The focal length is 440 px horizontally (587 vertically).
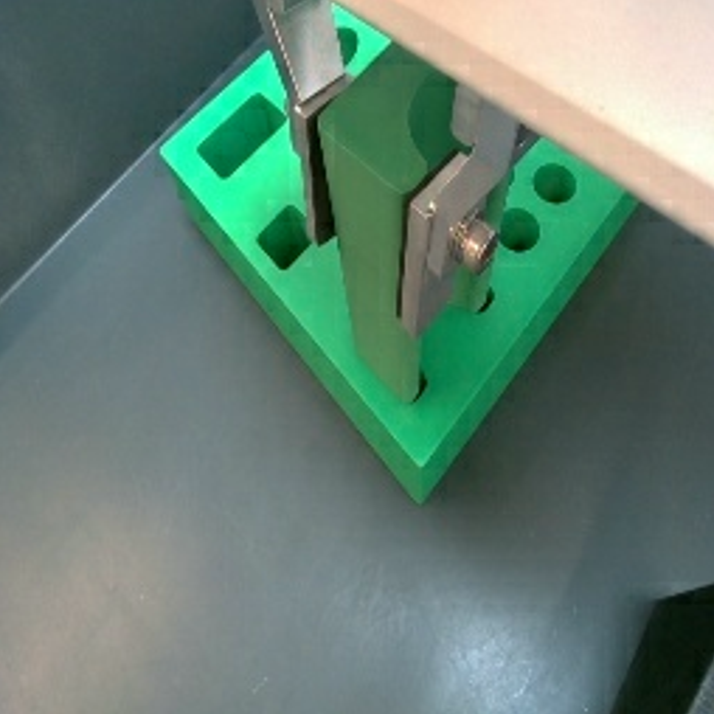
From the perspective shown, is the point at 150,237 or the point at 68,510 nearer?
the point at 68,510

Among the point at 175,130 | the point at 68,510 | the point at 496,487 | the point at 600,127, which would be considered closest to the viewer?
the point at 600,127

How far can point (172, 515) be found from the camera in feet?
0.787

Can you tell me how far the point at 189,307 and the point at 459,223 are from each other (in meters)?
0.229

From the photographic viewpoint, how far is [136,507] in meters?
0.244

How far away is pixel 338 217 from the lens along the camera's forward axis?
0.461 feet

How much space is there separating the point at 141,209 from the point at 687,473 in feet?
1.219

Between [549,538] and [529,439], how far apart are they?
1.52 inches

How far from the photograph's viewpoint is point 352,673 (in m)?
0.202

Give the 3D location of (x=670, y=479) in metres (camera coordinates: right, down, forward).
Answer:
(0.156, 0.046, 0.219)

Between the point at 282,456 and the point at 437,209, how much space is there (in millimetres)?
167

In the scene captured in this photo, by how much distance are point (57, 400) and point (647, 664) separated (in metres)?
0.334

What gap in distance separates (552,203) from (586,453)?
99 millimetres

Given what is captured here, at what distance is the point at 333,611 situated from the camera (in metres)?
0.213

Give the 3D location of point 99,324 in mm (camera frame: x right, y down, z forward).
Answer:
(-176, -17, 295)

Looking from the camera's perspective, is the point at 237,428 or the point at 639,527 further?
the point at 237,428

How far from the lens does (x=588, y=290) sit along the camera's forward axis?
0.262m

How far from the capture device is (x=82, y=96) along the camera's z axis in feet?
1.015

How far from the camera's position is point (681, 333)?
0.246 metres

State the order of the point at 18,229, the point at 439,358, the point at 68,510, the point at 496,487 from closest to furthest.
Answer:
the point at 439,358 → the point at 496,487 → the point at 68,510 → the point at 18,229

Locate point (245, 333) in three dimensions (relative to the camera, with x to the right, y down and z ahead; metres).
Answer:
(-0.071, -0.011, 0.279)

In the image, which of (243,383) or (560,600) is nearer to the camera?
(560,600)

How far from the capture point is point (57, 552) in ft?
0.783
